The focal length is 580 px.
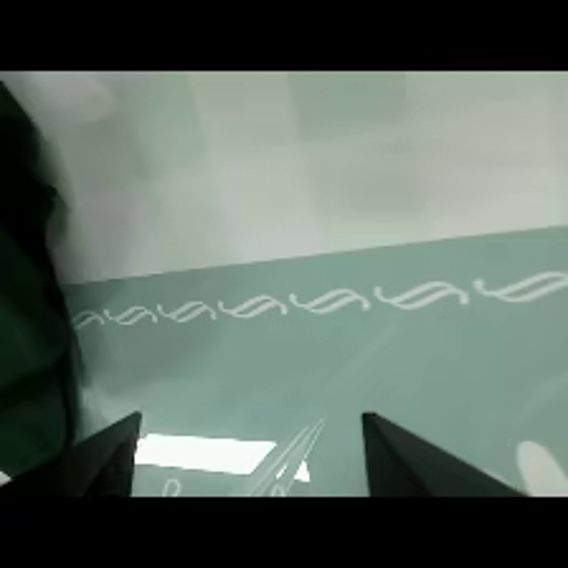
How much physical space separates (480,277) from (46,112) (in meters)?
0.212

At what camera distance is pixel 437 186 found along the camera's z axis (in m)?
0.203

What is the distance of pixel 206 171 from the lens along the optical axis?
248 mm

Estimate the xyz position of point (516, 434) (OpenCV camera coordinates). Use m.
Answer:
(0.101, 0.045, 0.218)

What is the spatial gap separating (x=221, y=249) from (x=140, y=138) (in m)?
0.061

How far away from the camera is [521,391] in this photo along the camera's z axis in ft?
0.698

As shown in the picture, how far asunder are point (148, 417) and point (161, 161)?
14.2cm

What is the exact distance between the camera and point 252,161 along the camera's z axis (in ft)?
0.773

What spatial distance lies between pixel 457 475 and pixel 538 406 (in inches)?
3.45

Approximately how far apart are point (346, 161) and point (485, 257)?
61 millimetres

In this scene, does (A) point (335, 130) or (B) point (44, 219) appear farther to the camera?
(B) point (44, 219)

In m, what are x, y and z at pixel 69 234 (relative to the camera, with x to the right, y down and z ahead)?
(-0.092, -0.042, 0.303)

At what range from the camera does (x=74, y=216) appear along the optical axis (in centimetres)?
29.6

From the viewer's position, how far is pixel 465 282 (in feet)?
0.691

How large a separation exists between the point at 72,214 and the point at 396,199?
0.167m

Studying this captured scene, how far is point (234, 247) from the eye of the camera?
0.255m

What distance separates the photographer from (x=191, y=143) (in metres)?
0.246

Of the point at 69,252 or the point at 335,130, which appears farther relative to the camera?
the point at 69,252

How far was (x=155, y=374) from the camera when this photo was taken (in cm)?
31.0

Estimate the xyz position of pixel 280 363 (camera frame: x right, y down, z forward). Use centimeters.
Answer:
(1.5, 2.2, 26.4)

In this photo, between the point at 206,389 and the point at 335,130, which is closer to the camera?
the point at 335,130
